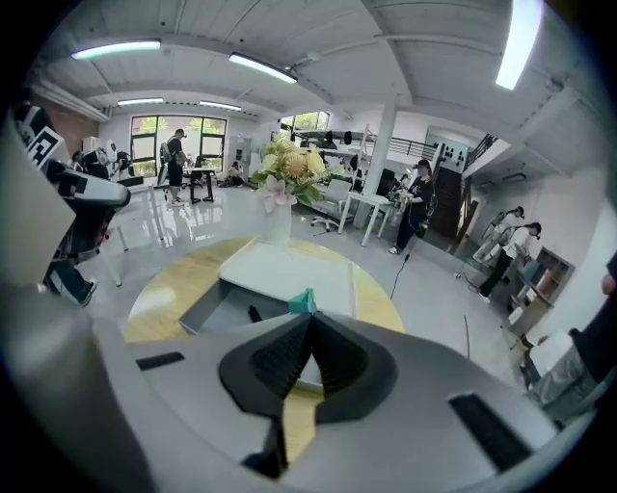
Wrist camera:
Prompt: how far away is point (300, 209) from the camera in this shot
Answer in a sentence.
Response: The distance from the camera to point (300, 209) comes out to 335 centimetres.

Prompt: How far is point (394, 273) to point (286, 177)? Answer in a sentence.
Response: The segment joining point (394, 273) and point (286, 177) has a length of 198 centimetres.

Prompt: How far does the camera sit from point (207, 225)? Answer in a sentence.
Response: From the viewpoint of this photo, point (207, 225) is 189 centimetres away.

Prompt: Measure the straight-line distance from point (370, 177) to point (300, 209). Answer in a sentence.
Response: The segment joining point (370, 177) and point (300, 209) has a length of 169 centimetres.

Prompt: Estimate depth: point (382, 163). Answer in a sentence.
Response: Point (382, 163) has a depth from the camera of 248 centimetres.

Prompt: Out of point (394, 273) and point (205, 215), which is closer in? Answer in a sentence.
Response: Point (394, 273) and point (205, 215) differ in depth, and the closer of them is point (394, 273).

